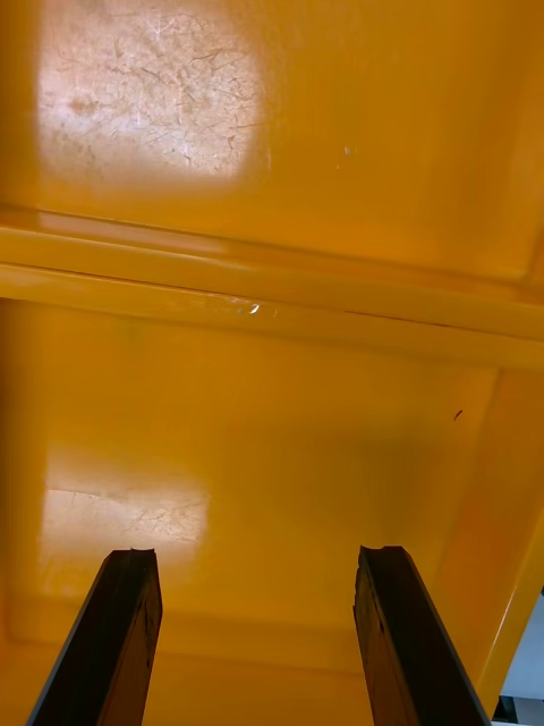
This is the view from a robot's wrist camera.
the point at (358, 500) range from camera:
29.2 centimetres
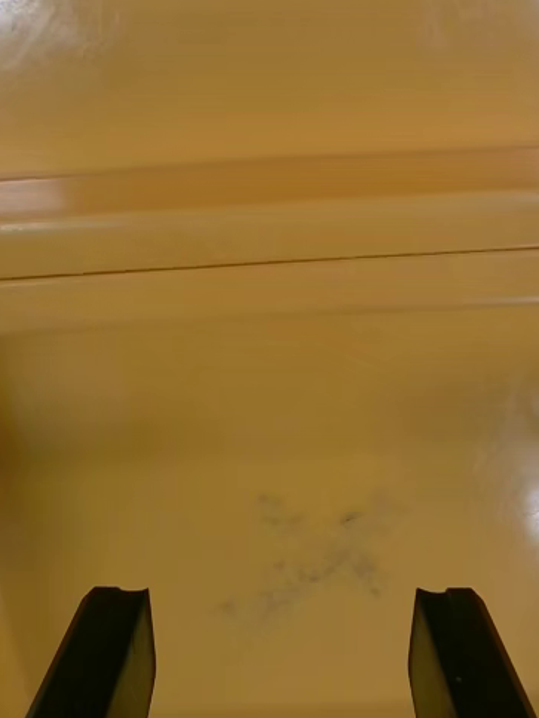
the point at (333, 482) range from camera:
24.8 centimetres
